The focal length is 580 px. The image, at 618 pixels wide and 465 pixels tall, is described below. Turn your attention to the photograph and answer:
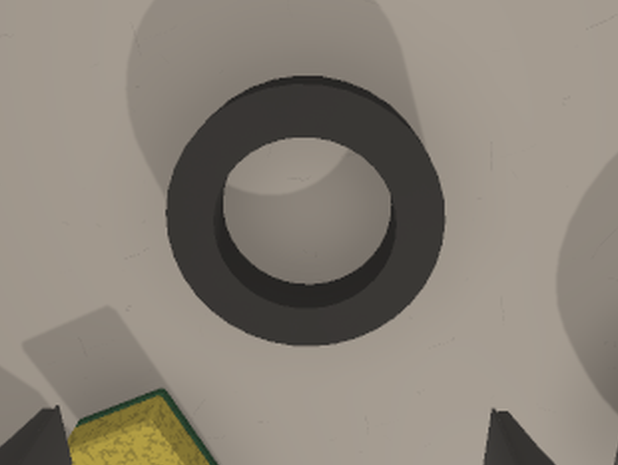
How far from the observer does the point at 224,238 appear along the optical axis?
260 mm

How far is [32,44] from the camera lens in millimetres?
243

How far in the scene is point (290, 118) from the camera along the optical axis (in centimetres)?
22.6

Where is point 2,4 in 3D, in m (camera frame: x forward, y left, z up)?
(0.238, 0.121, 0.090)

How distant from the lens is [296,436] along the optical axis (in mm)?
314

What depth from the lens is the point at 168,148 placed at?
10.12 inches

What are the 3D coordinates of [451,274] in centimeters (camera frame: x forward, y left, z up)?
(27.5, -6.8, -2.0)

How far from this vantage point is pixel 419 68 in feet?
0.790

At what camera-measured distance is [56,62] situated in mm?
245

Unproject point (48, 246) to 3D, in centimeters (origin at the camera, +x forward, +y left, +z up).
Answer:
(27.7, 12.3, -0.7)

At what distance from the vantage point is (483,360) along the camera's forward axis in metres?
0.292

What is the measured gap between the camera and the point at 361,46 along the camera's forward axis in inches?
9.40
